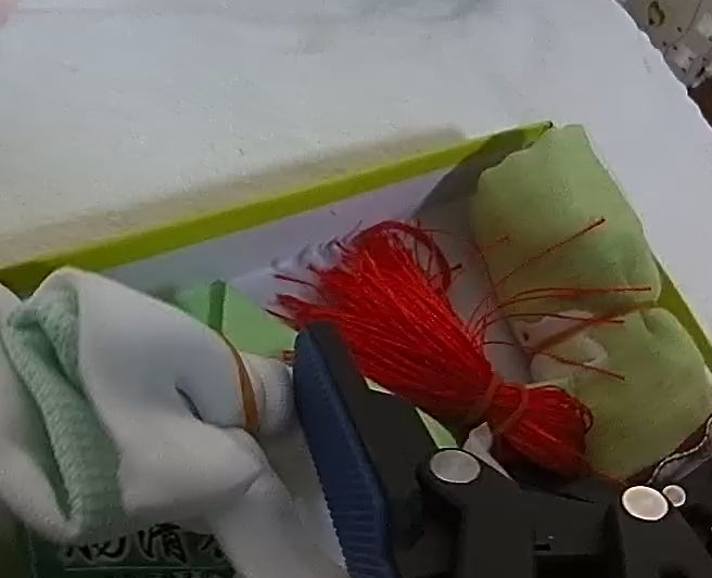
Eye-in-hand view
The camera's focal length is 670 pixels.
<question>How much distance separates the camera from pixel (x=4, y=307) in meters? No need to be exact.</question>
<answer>Approximately 0.09 m.</answer>
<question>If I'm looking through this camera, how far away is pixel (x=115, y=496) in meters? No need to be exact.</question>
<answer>0.09 m, roughly.</answer>
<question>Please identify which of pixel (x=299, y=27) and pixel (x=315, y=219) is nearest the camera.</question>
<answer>Pixel (x=315, y=219).</answer>
